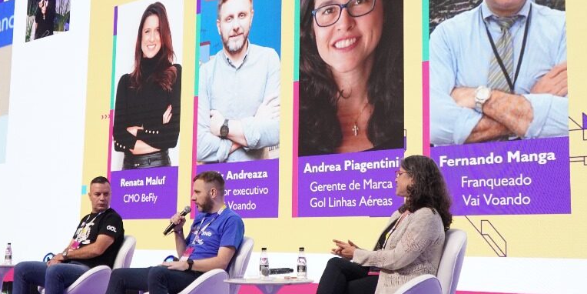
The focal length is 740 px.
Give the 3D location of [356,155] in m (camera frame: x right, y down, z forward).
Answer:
(0.46, 0.06, 5.55)

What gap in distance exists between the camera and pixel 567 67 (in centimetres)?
473

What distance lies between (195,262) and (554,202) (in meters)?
2.27

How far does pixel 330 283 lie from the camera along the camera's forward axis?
3140 mm

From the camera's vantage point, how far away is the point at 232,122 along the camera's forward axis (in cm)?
633

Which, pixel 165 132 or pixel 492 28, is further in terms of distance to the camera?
pixel 165 132

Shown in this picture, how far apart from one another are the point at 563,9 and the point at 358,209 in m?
1.91

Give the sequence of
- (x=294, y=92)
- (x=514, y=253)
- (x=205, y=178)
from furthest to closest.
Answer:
(x=294, y=92)
(x=514, y=253)
(x=205, y=178)

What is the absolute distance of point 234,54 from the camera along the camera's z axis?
6380 millimetres

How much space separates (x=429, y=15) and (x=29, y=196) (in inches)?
186

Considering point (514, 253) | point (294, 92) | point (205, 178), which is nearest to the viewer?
point (205, 178)

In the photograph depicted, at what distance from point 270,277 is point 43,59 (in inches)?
209

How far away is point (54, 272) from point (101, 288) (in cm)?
29

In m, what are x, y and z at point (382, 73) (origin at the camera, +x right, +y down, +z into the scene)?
(0.65, -0.54, 5.53)

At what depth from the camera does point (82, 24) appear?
7613mm

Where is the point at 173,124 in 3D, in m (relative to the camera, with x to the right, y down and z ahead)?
(-1.10, -0.21, 6.72)

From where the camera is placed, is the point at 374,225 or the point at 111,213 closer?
the point at 111,213

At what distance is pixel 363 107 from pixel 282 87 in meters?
0.79

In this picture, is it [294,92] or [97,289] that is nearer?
[97,289]

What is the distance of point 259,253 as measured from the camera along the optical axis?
603 cm

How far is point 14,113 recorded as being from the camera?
26.7 feet

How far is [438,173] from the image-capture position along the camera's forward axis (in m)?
3.33

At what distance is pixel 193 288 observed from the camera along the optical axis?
3.73 metres
